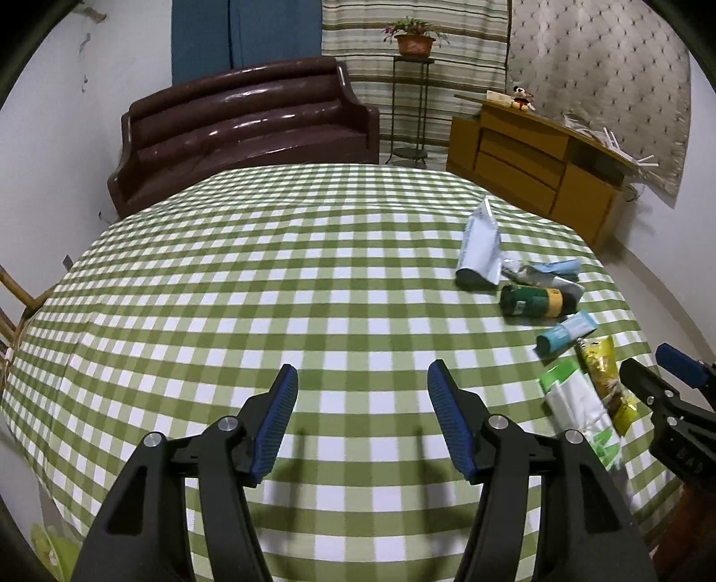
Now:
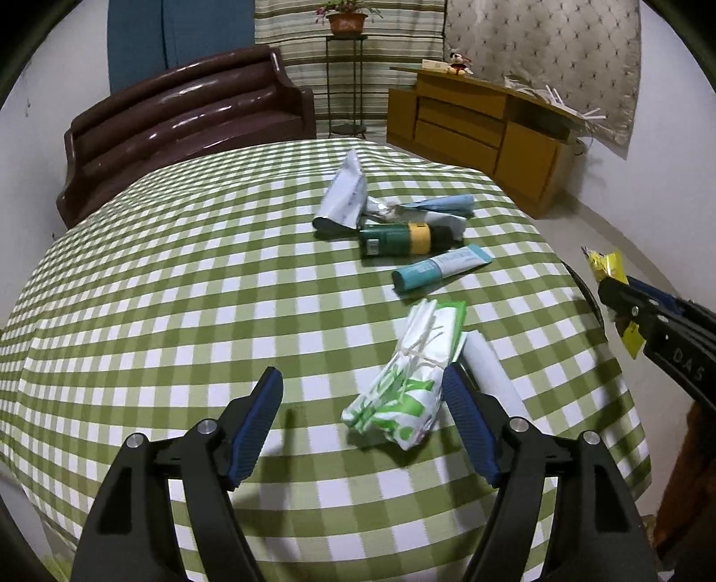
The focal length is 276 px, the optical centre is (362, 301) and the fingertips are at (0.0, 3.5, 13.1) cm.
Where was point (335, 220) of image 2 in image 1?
[481, 274]
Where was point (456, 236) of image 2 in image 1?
[575, 303]
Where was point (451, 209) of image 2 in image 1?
[567, 274]
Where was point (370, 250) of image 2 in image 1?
[517, 310]
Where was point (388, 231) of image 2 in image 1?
[533, 295]
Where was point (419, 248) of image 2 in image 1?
[552, 312]
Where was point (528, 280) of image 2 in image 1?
[622, 346]
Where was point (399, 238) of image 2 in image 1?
[541, 303]
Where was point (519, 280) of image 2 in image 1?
[616, 347]
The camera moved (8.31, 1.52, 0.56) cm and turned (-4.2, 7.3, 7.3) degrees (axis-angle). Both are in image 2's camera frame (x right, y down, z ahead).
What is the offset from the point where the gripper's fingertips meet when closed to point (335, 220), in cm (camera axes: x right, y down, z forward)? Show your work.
Match in image 1: (481, 274)
Lens distortion: too large to triangulate
Depth: about 20.1 cm
Right of the camera: about -2.0 cm
Down from the camera: about -6.1 cm
From the fingertips = (right, down, depth) - fingertips = (-2.0, -6.1, 20.1) - (0.0, 3.5, 13.1) = (-2.0, -9.6, 7.0) cm
Between the fingers? no
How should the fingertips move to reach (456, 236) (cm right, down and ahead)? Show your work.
Match in image 1: (575, 303)
Lens distortion: too large to triangulate
Depth: about 19.9 cm
Right of the camera: about 7.2 cm
Down from the camera: about -5.0 cm
From the fingertips = (right, down, depth) - fingertips = (7.2, -5.0, 19.9) - (0.0, 3.5, 13.1) = (7.2, -8.5, 6.8) cm
Between the fingers? no
